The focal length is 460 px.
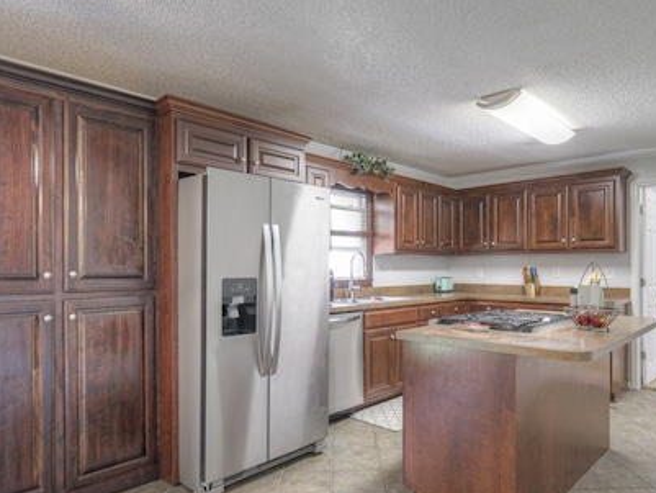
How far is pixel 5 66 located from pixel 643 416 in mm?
4804

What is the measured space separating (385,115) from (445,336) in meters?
1.86

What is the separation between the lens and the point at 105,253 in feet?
8.71

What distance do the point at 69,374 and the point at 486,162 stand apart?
4.09m

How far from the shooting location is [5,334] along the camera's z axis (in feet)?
7.63

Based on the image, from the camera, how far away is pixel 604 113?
10.5 feet

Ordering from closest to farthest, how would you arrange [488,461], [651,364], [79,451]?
[488,461], [79,451], [651,364]

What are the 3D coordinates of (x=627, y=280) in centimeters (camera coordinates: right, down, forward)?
(297, 34, 434)

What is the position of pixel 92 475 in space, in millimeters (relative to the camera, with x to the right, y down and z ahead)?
(-1254, 1237, 2530)

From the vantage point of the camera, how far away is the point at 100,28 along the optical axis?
2204 mm

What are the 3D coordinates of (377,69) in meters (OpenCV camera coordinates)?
(0.28, -0.96, 2.57)

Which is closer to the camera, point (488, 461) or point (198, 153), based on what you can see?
point (488, 461)

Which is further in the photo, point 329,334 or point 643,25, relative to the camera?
point 329,334

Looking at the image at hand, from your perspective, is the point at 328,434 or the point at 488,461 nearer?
the point at 488,461

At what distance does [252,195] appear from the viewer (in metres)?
2.76

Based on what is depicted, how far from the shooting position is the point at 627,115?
127 inches

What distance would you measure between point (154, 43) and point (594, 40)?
2.10 meters

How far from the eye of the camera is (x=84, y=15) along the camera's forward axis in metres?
2.10

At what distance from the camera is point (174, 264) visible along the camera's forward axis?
2770 millimetres

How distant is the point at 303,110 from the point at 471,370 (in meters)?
2.07

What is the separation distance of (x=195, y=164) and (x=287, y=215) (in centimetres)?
63

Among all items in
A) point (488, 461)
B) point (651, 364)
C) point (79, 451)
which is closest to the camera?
point (488, 461)

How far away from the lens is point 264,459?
273 centimetres
